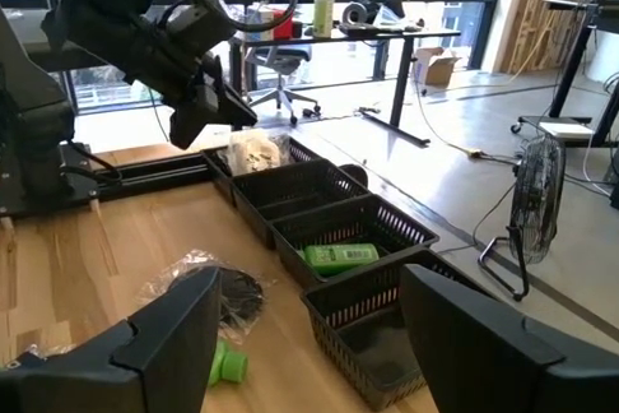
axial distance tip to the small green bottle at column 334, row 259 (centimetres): 30.9
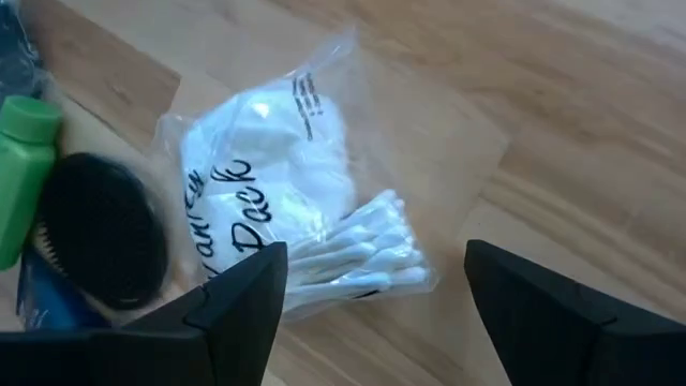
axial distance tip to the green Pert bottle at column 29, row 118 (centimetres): 8.2
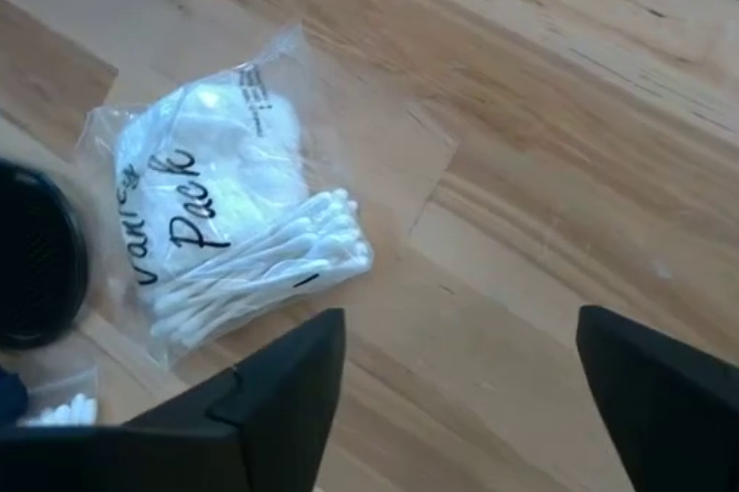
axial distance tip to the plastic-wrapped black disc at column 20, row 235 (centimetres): 8.3
